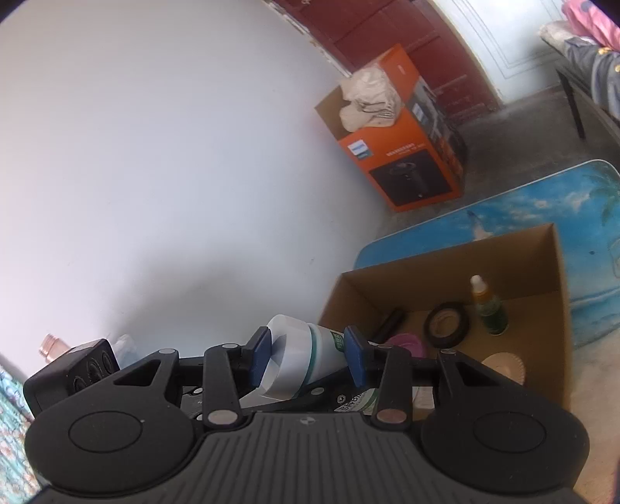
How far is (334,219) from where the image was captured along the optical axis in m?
1.313

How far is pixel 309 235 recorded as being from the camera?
120.2cm

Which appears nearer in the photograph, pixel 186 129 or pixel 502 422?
pixel 502 422

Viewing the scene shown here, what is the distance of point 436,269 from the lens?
327 mm

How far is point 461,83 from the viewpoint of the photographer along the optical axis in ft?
4.464

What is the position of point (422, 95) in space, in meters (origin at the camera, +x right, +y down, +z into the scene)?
(0.535, -0.783, 1.108)

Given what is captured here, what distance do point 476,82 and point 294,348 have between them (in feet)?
6.417

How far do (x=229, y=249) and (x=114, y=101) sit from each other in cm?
71.7

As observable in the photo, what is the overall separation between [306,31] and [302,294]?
168.5 centimetres

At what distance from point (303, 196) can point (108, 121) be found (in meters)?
0.848

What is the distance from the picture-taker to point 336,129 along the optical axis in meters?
1.276

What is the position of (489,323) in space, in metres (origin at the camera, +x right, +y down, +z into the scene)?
(0.204, 0.066, 0.275)

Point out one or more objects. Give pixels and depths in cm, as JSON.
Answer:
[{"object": "small green dropper bottle", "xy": [490, 310], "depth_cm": 26.4}]

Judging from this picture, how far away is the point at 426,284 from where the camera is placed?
1.162 feet

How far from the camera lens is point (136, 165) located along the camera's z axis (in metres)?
0.792

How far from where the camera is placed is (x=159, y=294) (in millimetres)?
788

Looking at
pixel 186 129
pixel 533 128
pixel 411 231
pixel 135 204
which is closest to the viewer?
pixel 411 231

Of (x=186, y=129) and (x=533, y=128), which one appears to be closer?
(x=186, y=129)
